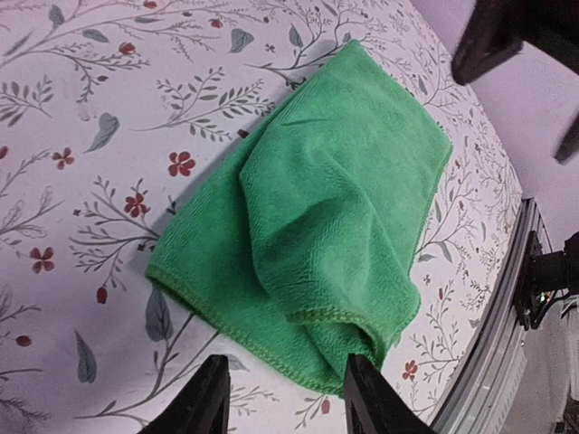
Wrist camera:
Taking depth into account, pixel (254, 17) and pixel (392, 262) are 22.9 cm apart.
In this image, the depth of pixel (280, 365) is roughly 15.2 cm.
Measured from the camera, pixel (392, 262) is 18.5 cm away.
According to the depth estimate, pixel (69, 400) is 10.4 cm from the camera.
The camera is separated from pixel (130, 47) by 16.9 cm.
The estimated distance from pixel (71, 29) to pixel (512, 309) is 56.4 cm.
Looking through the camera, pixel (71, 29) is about 14.9 cm away.
